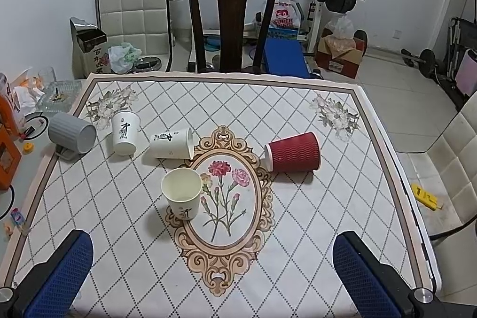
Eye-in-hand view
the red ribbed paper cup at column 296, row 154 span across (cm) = 7.3
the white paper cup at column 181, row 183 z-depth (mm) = 531
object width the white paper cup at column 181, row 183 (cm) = 7.0
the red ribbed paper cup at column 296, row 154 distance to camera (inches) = 23.3
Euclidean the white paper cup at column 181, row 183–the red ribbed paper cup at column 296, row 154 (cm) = 24.8
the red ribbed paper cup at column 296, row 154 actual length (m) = 0.121
